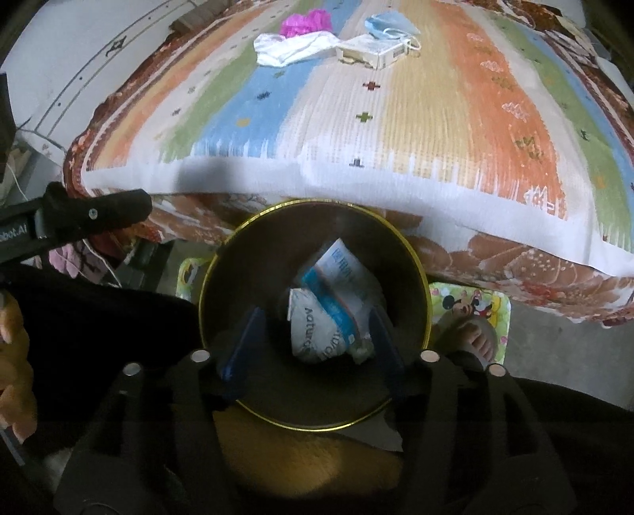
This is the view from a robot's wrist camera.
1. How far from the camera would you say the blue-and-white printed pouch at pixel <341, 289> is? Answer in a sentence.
The camera sees the blue-and-white printed pouch at pixel <341, 289> at a depth of 12.9 in.
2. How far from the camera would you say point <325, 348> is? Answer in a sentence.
The camera sees point <325, 348> at a depth of 15.5 in.
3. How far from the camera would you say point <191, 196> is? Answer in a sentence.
The camera sees point <191, 196> at a depth of 12.0 in.
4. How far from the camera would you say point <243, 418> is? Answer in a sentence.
The camera sees point <243, 418> at a depth of 9.0 in.
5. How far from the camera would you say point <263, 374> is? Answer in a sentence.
The camera sees point <263, 374> at a depth of 11.7 in.
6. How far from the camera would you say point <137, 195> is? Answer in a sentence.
The camera sees point <137, 195> at a depth of 4.2 in.
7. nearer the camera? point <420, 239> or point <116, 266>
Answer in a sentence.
Comparing how far point <420, 239> and point <116, 266> are from the camera, the nearer is point <420, 239>.
